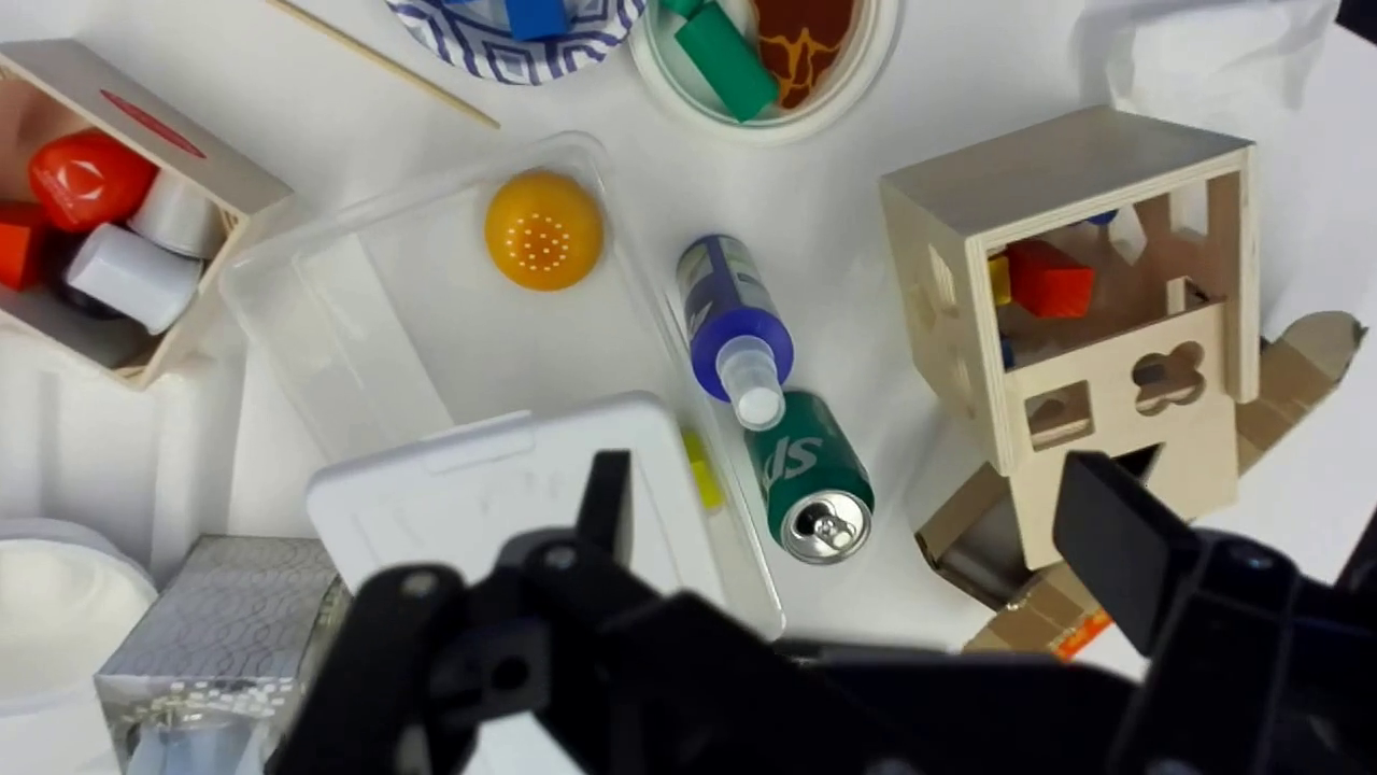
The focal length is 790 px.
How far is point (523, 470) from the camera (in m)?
0.418
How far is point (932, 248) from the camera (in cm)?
42.3
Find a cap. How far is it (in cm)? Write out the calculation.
Pixel: (750, 378)
Edges: (725, 391), (777, 377)
Size in the image = √((777 − 725)² + (391 − 377)²) = 54 px
Real size ≈ 2.4 cm
Distance = focal length × real size / size in the image = 790 × 2.4 / 54 = 35.1 cm
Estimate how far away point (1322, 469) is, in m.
0.619
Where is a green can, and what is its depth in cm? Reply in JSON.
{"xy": [814, 473], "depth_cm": 45.6}
